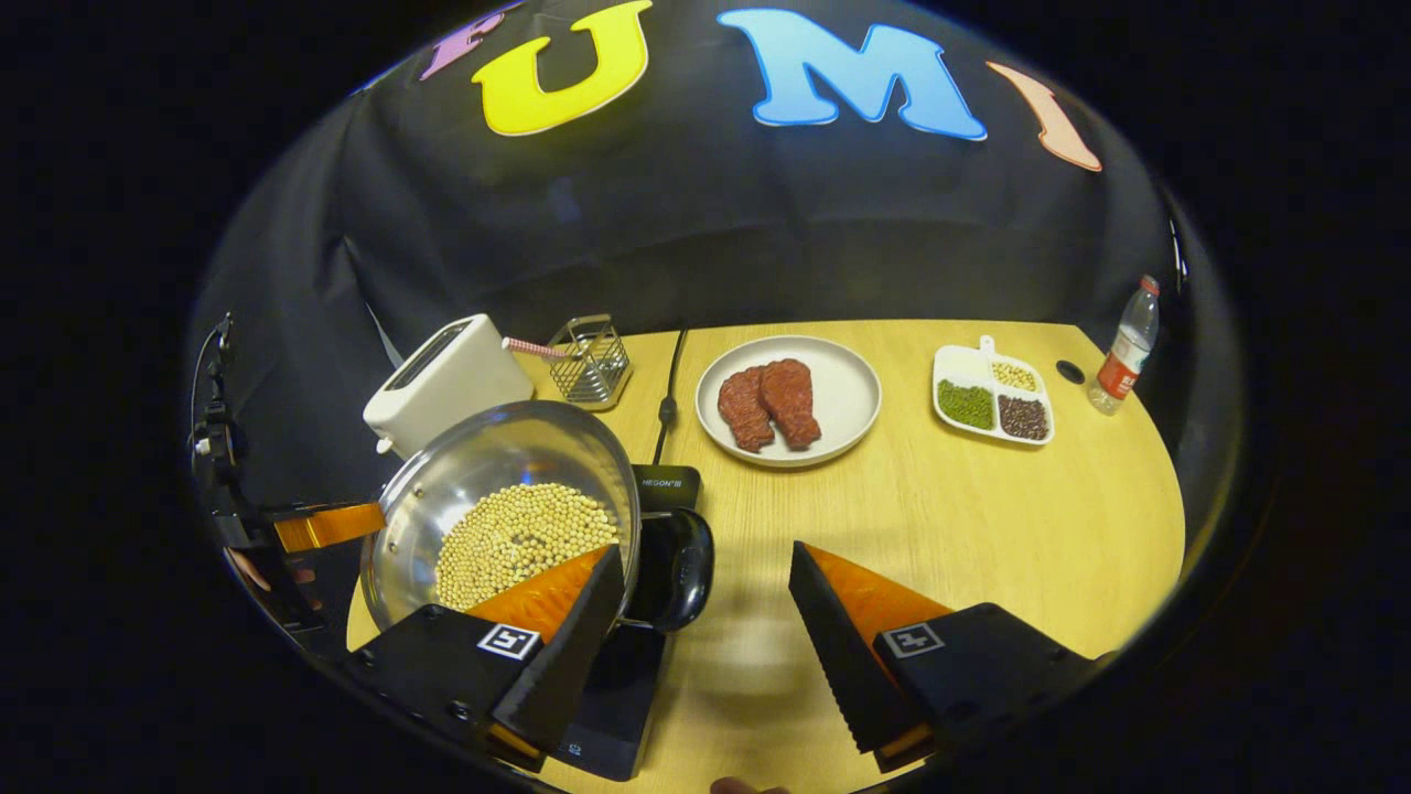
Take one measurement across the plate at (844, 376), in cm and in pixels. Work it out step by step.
Physical size ~ 20.7 cm
Edge pixels: (696, 401), (880, 401)
Apparent size = 880 - 696 = 184 px
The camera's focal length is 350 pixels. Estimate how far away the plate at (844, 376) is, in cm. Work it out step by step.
Distance from the camera = focal length * physical size / apparent size = 350 * 20.7 / 184 = 39.4 cm
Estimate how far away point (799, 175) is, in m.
0.379
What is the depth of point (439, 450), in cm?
26.1
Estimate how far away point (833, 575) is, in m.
0.111
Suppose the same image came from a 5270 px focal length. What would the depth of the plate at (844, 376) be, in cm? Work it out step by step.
Distance from the camera = focal length * physical size / apparent size = 5270 * 20.7 / 184 = 592.9 cm
